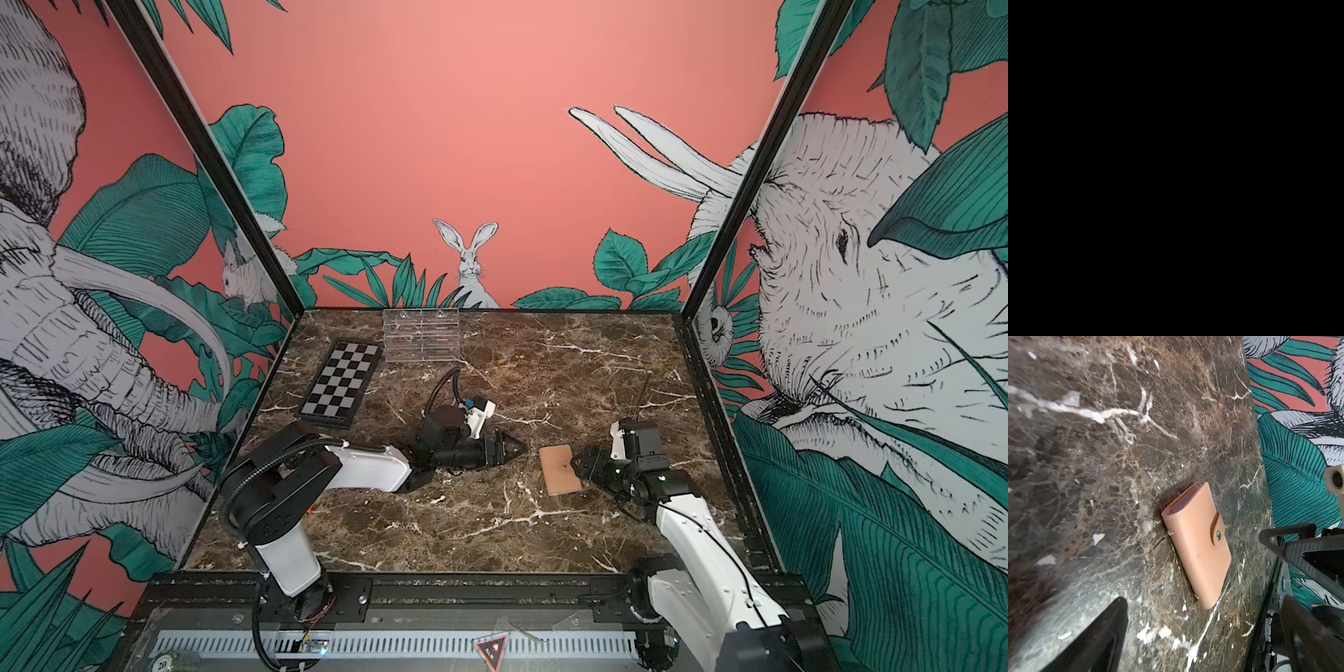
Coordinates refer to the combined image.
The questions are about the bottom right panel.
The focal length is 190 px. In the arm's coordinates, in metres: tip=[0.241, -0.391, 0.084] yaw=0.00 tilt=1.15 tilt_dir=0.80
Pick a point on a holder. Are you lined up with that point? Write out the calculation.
Holder: at (1198, 545)
Going straight down, the gripper lands at: (1115, 592)
Gap right in the image ~ 0.067 m
Gap up in the image ~ 0.030 m
Image right, in the arm's axes = (cos(yaw), sin(yaw)) = (cos(0.00), sin(0.00)) = (1.000, 0.000)
Image up, in the arm's axes = (-sin(yaw), cos(yaw)) = (0.000, 1.000)
Move = gap right * image right + gap up * image up = 0.067 * (1.000, 0.000) + 0.030 * (0.000, 1.000) = (0.067, 0.030) m
New position = tip + move = (0.241, -0.391) + (0.067, 0.030) = (0.308, -0.361) m
Distance to move = sqrt(0.067**2 + 0.030**2) = 0.073 m
Lined up (within 0.02 m)? 0.073 >= 0.02, so no
